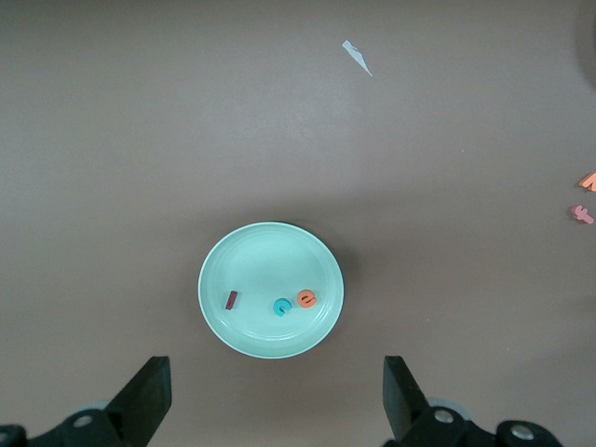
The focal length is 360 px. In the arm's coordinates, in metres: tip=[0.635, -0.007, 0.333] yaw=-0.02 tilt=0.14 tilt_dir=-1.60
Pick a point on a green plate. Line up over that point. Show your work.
Green plate: at (267, 261)
Where the gripper would land: (293, 218)
Offset right in the image ~ -0.037 m
Offset up in the image ~ -0.058 m
Image right, in the arm's axes = (cos(yaw), sin(yaw)) = (cos(-0.02), sin(-0.02)) = (1.000, -0.020)
Image up, in the arm's axes = (-sin(yaw), cos(yaw)) = (0.020, 1.000)
Move = offset right * image right + offset up * image up = -0.037 * (1.000, -0.020) + (-0.058) * (0.020, 1.000) = (-0.038, -0.057) m
Goal = tip + move = (0.635, -0.007) + (-0.038, -0.057) = (0.597, -0.064) m
Length of the move = sqrt((-0.038)**2 + (-0.057)**2) = 0.069 m
Lined up before the move (within 0.02 m)? 0.069 >= 0.02, so no
